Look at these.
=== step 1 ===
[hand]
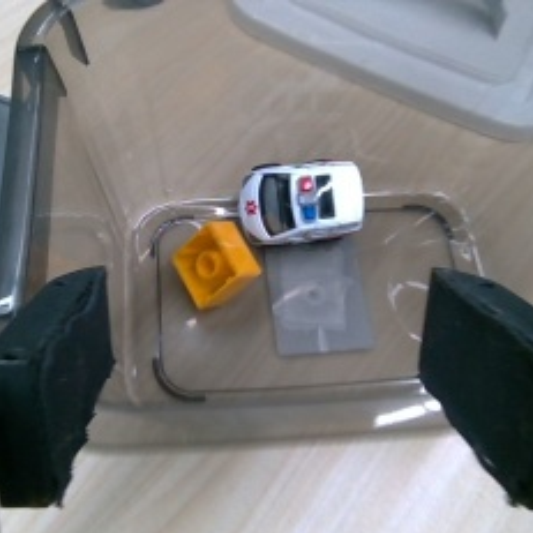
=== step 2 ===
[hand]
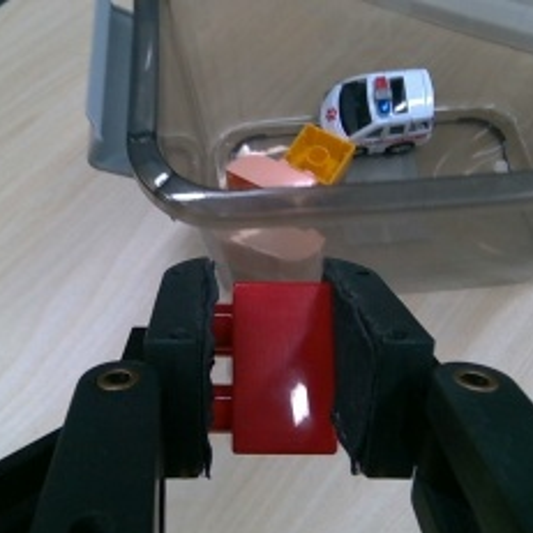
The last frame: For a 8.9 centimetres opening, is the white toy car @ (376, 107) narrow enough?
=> yes
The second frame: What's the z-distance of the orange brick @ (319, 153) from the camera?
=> About 29.1 centimetres.
